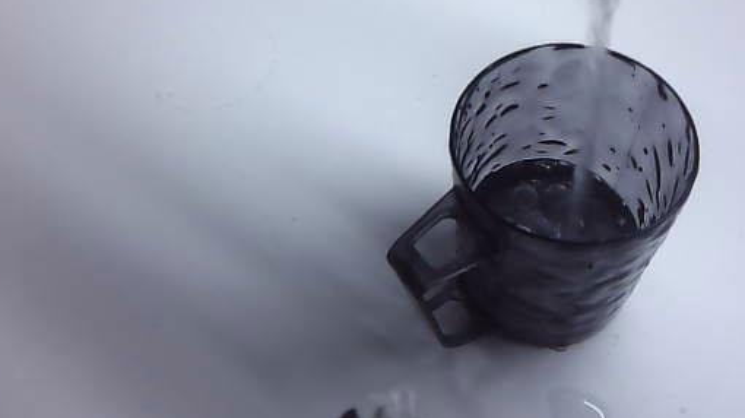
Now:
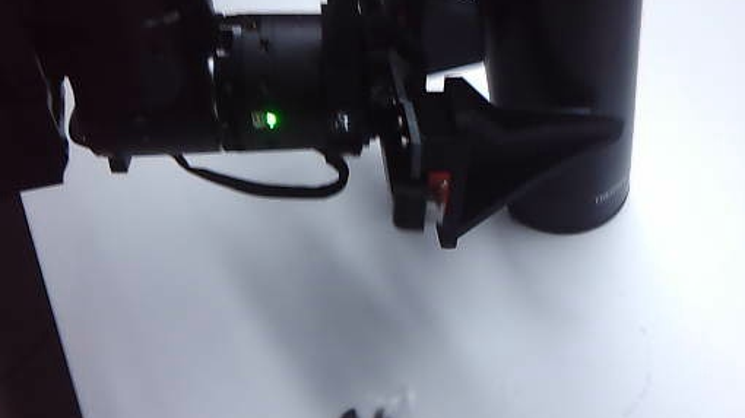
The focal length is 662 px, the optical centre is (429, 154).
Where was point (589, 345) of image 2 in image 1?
[228, 55]
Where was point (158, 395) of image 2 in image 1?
out of view
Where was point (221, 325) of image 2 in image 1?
out of view
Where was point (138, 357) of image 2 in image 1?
out of view
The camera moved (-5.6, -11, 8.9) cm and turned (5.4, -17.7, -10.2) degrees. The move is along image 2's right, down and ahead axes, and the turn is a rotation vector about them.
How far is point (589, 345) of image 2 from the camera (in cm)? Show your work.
Same point in image 1: (228, 55)
Lens distortion: small
Corrected for the turn = (228, 55) rotated by (-5.4, 17.7, 10.2) degrees = (452, 106)
Shift in y = 106 - 345 = -239 px
Pixels from centre = 106 - 154 = -48 px
Depth = (focal length * move down - pixels from centre * move ahead) / shift = (662 * (-11) - (-48) * 8.9) / (-239) = (-7282 - (-427.2)) / (-239) = -6854.8 / (-239) = 28.7 cm
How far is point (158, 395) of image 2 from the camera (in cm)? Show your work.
Same point in image 1: out of view, so can't triangulate
Depth by eye: about 31.2 cm
